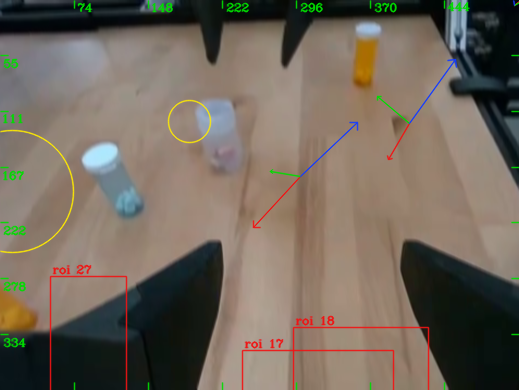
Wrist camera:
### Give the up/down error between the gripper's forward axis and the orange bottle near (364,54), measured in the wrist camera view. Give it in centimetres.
7.0 cm up

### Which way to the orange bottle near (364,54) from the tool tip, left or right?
Right

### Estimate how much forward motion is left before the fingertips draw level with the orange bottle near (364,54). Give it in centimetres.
31.1 cm

